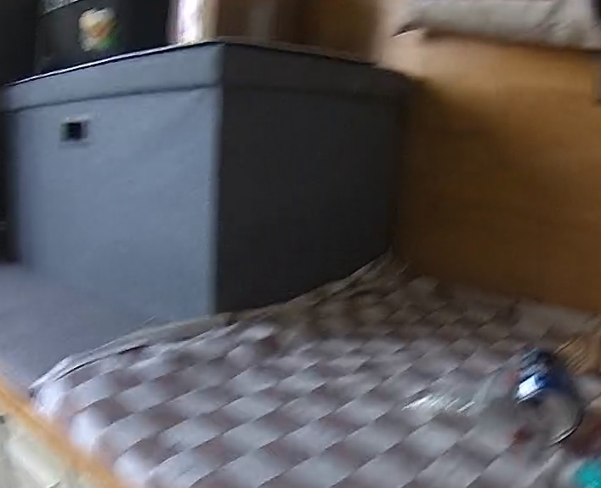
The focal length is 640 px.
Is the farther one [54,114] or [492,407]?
[54,114]

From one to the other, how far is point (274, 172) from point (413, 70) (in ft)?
1.041

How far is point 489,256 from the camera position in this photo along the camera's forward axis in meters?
0.902

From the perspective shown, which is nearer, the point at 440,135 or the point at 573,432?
the point at 573,432

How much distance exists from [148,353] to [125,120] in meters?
0.354

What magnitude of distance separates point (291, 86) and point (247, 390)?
0.381m

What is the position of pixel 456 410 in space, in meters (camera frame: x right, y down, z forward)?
(0.141, 0.150, 0.549)

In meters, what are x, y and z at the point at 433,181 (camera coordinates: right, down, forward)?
(0.198, -0.098, 0.954)

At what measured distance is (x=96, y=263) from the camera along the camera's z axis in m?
0.957

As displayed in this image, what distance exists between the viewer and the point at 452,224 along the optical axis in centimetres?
93.8

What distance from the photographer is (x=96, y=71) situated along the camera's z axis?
0.890m

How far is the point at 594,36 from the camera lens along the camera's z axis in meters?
0.674

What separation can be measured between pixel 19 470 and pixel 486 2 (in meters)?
0.909

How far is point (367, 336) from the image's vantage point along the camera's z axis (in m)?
0.779

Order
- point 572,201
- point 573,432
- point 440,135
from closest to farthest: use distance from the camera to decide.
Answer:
point 573,432 < point 572,201 < point 440,135

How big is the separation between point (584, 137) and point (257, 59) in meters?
0.434

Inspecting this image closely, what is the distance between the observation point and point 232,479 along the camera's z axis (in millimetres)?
454

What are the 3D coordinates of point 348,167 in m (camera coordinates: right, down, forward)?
(0.065, -0.109, 0.901)

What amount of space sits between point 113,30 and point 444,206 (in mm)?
638

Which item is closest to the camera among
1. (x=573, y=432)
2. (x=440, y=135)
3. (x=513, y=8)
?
(x=573, y=432)

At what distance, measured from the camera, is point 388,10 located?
98.4 cm

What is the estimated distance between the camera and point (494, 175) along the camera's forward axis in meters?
0.884
